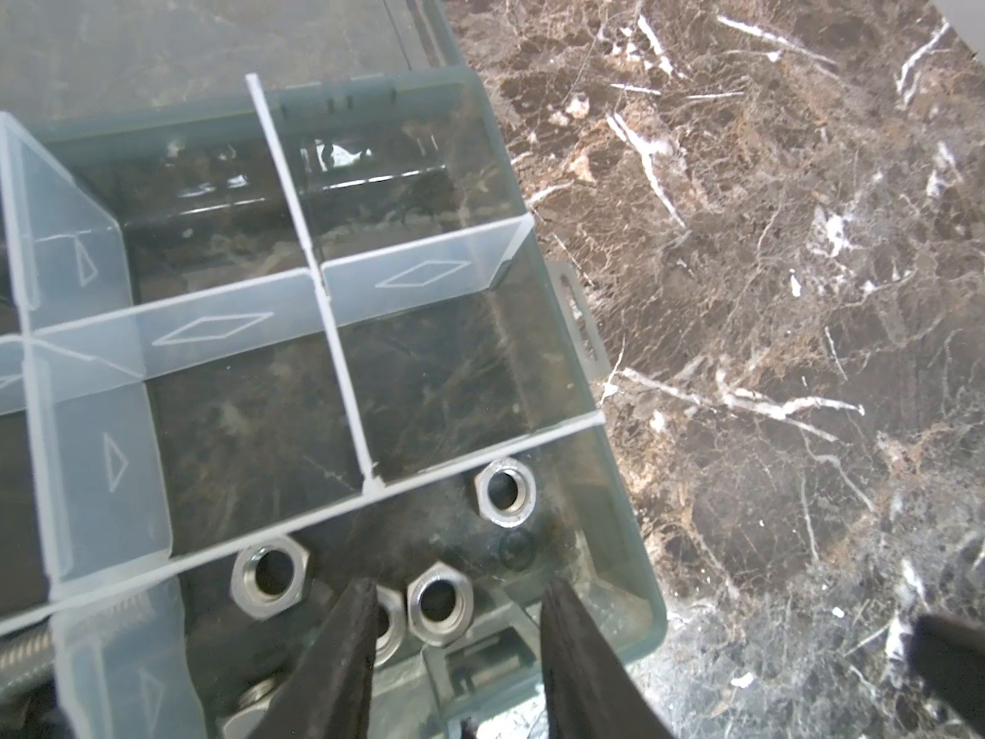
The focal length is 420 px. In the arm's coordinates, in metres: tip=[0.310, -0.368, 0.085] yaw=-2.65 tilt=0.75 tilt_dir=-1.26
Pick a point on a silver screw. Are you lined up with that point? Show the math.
Silver screw: at (15, 662)
Spot straight below the gripper: (429, 566)
Offset right in the image: about -0.120 m
Offset up in the image: about -0.019 m
Image right, in the arm's axes = (cos(yaw), sin(yaw)) = (cos(-2.65), sin(-2.65)) = (-0.882, -0.472)
Image up, in the arm's axes = (-sin(yaw), cos(yaw)) = (0.472, -0.882)
Move = offset right * image right + offset up * image up = -0.120 * (-0.882, -0.472) + (-0.019) * (0.472, -0.882) = (0.097, 0.073) m
New position = tip + move = (0.310, -0.368) + (0.097, 0.073) = (0.407, -0.295) m
Length of the move = sqrt(0.097^2 + 0.073^2) = 0.121 m
Lined up (within 0.02 m)? 0.121 >= 0.02, so no
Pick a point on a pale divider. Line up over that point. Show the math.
Pale divider: at (217, 327)
Spot straight below the gripper: (429, 566)
Offset right in the image: about -0.073 m
Offset up in the image: about 0.073 m
Image right, in the arm's axes = (cos(yaw), sin(yaw)) = (cos(-2.65), sin(-2.65)) = (-0.882, -0.472)
Image up, in the arm's axes = (-sin(yaw), cos(yaw)) = (0.472, -0.882)
Move = offset right * image right + offset up * image up = -0.073 * (-0.882, -0.472) + 0.073 * (0.472, -0.882) = (0.099, -0.030) m
New position = tip + move = (0.310, -0.368) + (0.099, -0.030) = (0.409, -0.398) m
Length of the move = sqrt(0.099^2 + (-0.030)^2) = 0.103 m
Lined up before moving (within 0.02 m)? 0.103 >= 0.02, so no
